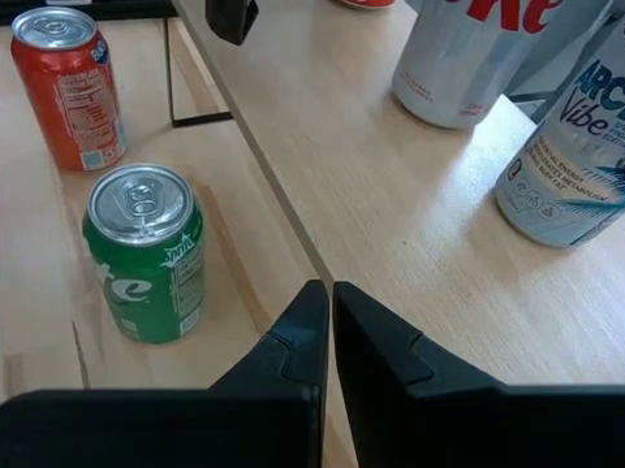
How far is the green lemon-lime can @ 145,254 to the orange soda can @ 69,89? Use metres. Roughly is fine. 0.17 meters
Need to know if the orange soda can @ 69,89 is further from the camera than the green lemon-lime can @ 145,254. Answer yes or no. yes
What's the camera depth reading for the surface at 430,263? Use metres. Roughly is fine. 0.20 meters
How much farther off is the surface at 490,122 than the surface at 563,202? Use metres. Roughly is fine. 0.08 meters
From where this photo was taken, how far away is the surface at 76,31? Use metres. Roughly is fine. 0.29 meters
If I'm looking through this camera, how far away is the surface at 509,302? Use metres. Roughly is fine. 0.20 meters
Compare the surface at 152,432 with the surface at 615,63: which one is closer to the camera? the surface at 152,432
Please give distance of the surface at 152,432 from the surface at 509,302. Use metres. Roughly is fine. 0.19 meters
